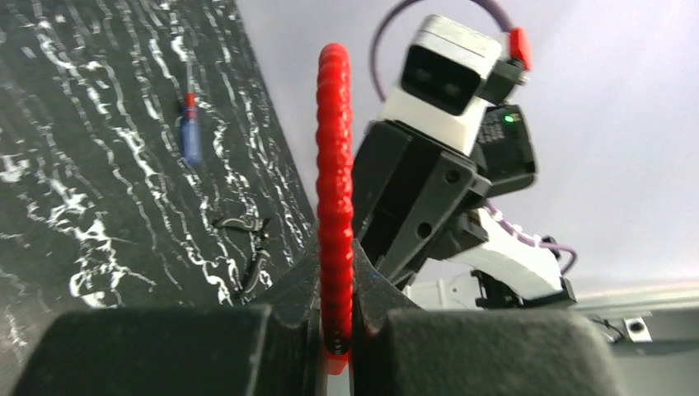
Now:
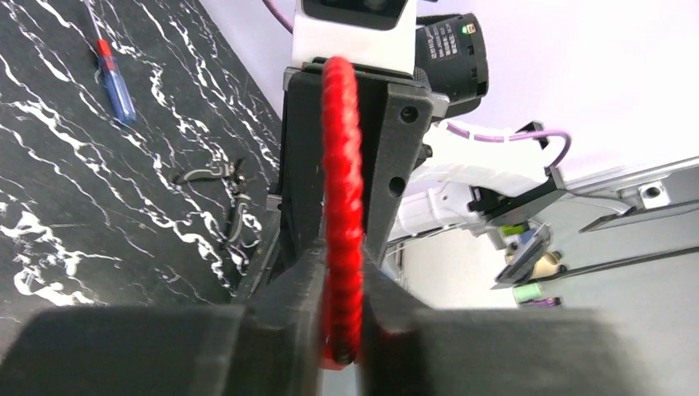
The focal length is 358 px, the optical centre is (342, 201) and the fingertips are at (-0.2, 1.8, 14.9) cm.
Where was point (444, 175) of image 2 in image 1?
[482, 262]
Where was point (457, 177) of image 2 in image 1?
[491, 268]
